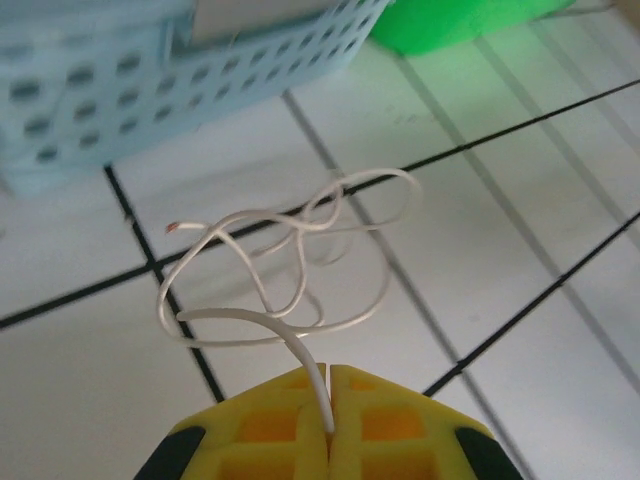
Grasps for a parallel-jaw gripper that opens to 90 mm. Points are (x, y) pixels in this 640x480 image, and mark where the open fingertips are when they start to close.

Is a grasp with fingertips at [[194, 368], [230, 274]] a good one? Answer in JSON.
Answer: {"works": true}

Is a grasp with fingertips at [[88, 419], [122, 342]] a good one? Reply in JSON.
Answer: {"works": false, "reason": "misses"}

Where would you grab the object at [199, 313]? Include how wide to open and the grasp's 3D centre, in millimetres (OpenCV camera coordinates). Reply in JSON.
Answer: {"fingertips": [[185, 390], [237, 258]], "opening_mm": 53, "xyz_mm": [-39, 28, 147]}

